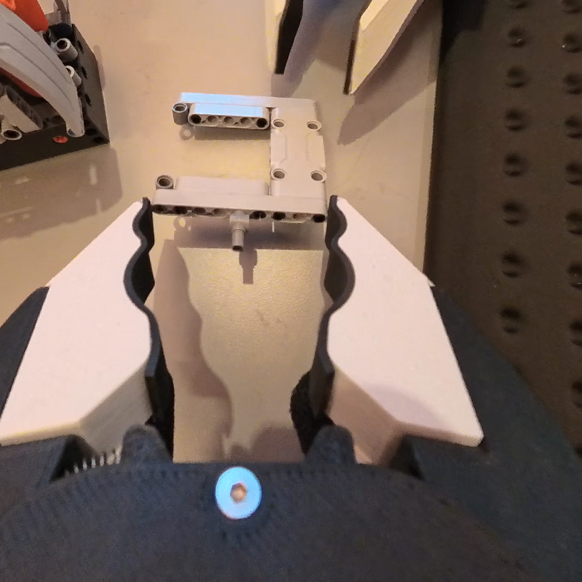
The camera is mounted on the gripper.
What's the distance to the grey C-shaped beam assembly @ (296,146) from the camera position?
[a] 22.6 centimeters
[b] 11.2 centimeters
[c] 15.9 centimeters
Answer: [c] 15.9 centimeters
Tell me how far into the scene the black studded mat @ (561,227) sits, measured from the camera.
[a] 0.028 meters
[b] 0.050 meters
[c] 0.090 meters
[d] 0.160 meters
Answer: [d] 0.160 meters
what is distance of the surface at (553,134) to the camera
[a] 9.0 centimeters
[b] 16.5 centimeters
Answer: [b] 16.5 centimeters
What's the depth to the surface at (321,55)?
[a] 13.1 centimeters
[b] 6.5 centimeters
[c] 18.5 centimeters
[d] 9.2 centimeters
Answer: [c] 18.5 centimeters
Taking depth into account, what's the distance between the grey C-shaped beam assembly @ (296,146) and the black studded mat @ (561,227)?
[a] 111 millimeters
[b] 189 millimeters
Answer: [a] 111 millimeters
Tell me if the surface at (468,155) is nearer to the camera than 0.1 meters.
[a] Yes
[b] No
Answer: [b] No
